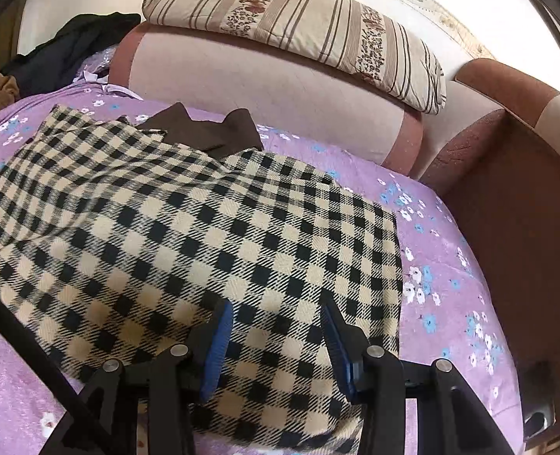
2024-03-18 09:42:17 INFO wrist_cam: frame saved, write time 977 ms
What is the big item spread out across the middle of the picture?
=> It is a piece of clothing that looks like a shirt or jacket.
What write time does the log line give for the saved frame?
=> The write time was 977 ms.
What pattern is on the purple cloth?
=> Small flowers
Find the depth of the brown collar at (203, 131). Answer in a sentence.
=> The brown collar at (203, 131) lies at roughly 12 in from the camera.
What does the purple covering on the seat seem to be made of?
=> It seems to be made of fabric.
